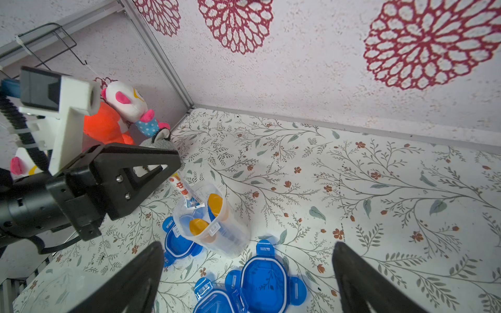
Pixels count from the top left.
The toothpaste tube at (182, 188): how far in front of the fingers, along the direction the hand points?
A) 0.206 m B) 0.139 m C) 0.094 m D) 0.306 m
B) 0.139 m
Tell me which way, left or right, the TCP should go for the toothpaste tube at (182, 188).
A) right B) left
B) left
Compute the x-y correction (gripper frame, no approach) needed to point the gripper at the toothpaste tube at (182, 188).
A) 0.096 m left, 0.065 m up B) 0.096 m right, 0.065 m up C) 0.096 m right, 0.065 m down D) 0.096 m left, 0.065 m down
D) 0.096 m left, 0.065 m down
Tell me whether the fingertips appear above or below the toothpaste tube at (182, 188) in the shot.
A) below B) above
A) below
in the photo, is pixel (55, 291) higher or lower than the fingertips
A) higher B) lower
B) lower
